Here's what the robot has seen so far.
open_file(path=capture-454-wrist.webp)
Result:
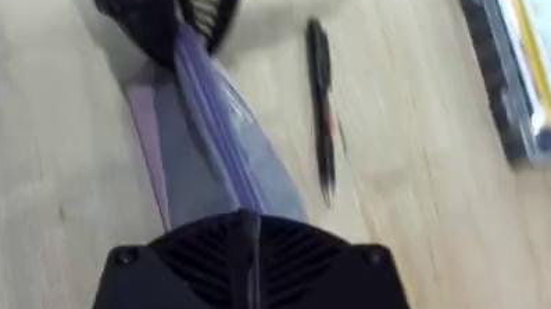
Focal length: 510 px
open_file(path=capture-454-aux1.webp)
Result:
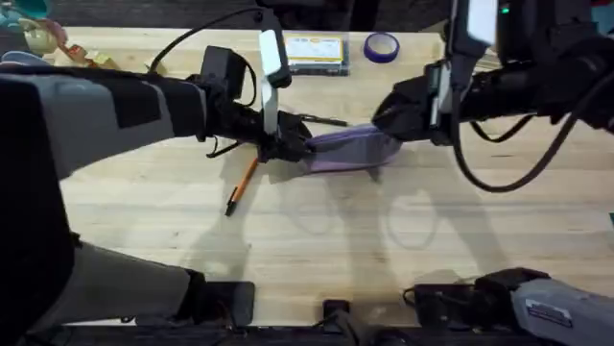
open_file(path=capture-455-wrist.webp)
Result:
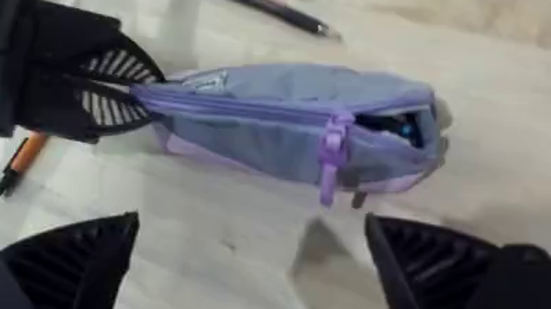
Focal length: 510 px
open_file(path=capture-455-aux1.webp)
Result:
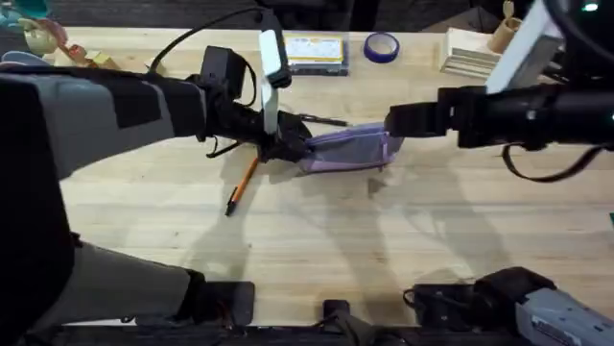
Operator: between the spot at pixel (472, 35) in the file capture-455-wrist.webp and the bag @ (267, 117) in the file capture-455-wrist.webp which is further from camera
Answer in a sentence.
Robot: The spot at pixel (472, 35) in the file capture-455-wrist.webp sits farther back.
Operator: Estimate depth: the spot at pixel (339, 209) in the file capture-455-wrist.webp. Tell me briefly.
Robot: 38.7 centimeters, roughly.
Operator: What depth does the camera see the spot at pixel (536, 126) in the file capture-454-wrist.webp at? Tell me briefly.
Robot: 40.1 centimeters, roughly.
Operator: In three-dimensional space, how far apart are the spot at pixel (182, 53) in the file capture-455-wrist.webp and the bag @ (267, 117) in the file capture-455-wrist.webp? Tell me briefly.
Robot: Estimated: 16.8 centimeters.
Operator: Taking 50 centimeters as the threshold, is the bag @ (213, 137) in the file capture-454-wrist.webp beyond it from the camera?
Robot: No.
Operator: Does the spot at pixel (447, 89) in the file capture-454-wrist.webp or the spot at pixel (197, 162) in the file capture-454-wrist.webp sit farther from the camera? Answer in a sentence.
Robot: The more distant is the spot at pixel (447, 89) in the file capture-454-wrist.webp.
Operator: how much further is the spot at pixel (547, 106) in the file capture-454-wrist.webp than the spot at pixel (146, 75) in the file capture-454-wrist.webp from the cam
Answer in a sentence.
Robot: It's 6.3 centimeters deeper.
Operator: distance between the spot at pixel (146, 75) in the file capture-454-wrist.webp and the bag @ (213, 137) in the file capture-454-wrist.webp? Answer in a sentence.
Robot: It comes to 10.2 centimeters.
